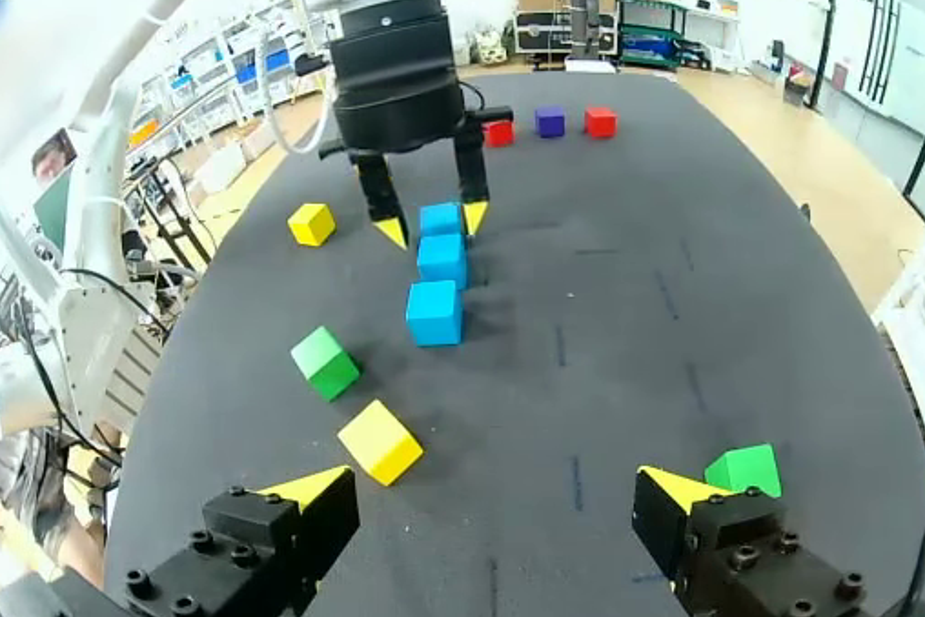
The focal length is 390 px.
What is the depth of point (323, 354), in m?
0.218
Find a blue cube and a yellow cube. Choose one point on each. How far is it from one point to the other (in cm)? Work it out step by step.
Blue cube: pixel (434, 315), depth ≈ 22.9 cm
Yellow cube: pixel (377, 441), depth ≈ 18.3 cm
Difference across the image ≈ 6.9 cm
Depth difference = 22.9 − 18.3 = 4.6 cm
Straight-line distance = √(difference across the image² + depth difference²) = √(6.9² + 4.6²) = 8.3 cm
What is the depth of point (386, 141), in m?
0.164
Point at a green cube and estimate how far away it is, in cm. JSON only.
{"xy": [325, 364], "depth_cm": 21.3}
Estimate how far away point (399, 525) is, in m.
0.185
